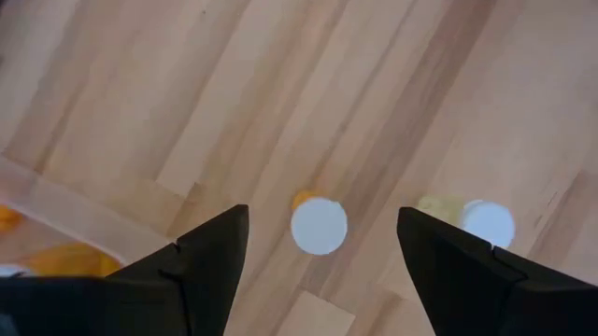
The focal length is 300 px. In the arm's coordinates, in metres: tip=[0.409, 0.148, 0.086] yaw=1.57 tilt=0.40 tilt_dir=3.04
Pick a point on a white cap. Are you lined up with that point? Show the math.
White cap: pixel (319, 220)
Spot straight below the gripper: (321, 215)
Gap right in the image ~ -0.001 m
Gap up in the image ~ -0.002 m
Image right, in the arm's axes = (cos(yaw), sin(yaw)) = (cos(1.57), sin(1.57)) = (0.001, 1.000)
Image up, in the arm's axes = (-sin(yaw), cos(yaw)) = (-1.000, 0.001)
Move = gap right * image right + gap up * image up = -0.001 * (0.001, 1.000) + (-0.002) * (-1.000, 0.001) = (0.002, -0.001) m
Goal = tip + move = (0.409, 0.148) + (0.002, -0.001) = (0.411, 0.147) m
Length of the move = sqrt(0.002**2 + (-0.001)**2) = 0.002 m
Lined up (within 0.02 m)? 0.002 < 0.02, so yes
